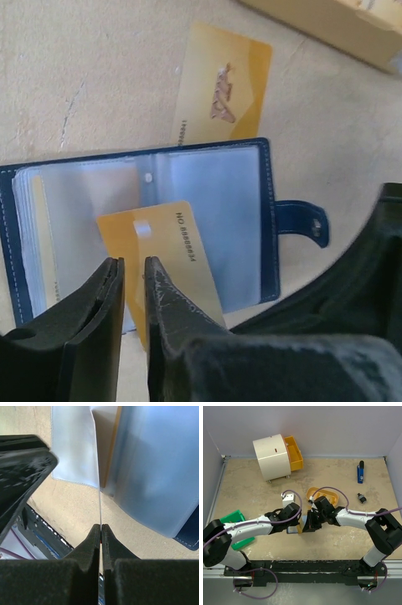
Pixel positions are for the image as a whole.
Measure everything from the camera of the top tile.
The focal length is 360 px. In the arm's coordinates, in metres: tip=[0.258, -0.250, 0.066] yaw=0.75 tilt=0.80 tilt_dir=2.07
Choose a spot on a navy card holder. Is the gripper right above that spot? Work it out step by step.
Navy card holder: at (7, 243)
Where the gripper would land: (121, 251)
Offset right in the image ≈ -0.056 m
Offset up in the image ≈ 0.002 m
Image right, in the arm's axes = (cos(yaw), sin(yaw)) = (cos(0.75), sin(0.75)) = (0.732, 0.682)
Image up, in the arm's axes = (-sin(yaw), cos(yaw)) = (-0.682, 0.732)
Move = offset right × image right + offset up × image up = -0.056 × (0.732, 0.682) + 0.002 × (-0.682, 0.732) = (-0.042, -0.037) m
Target = tip + move = (0.258, -0.250) + (-0.042, -0.037) = (0.216, -0.287) m
Length of the move = √((-0.042)² + (-0.037)²) = 0.056 m
Lined up (within 0.02 m)? 0.056 ≥ 0.02, so no
